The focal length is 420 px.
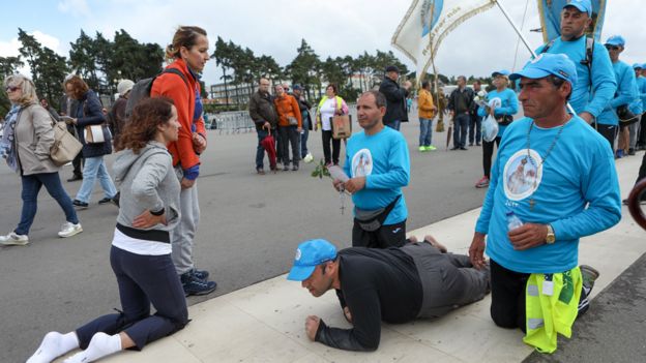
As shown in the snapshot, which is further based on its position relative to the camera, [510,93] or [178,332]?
[510,93]

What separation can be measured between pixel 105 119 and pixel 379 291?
5.69 meters

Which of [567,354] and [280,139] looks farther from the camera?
[280,139]

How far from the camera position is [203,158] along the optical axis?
40.3ft

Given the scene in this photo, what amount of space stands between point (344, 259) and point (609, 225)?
1.36m

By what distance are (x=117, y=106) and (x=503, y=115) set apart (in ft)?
17.9

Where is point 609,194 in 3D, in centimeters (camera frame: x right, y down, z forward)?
(142, 7, 208)

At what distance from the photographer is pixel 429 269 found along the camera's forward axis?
8.44 ft

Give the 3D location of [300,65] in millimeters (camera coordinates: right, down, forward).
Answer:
(-4115, -21438, 77625)

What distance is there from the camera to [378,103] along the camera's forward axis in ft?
9.95

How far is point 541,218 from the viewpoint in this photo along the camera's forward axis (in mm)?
2221

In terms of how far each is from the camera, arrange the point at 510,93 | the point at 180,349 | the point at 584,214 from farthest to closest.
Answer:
the point at 510,93 → the point at 180,349 → the point at 584,214

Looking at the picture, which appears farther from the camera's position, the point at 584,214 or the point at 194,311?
the point at 194,311

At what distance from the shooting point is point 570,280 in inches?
89.9

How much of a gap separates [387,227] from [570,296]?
1.23 metres

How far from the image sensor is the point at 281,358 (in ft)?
7.92

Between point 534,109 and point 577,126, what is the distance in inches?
9.3

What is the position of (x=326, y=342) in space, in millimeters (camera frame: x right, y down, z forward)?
(21, 946, 2459)

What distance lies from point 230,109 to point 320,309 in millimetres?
61379

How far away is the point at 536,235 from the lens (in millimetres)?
2121

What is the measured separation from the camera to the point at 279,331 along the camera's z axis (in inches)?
107

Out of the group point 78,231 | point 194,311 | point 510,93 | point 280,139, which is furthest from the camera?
point 280,139

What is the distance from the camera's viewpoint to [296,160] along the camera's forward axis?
9.27 meters
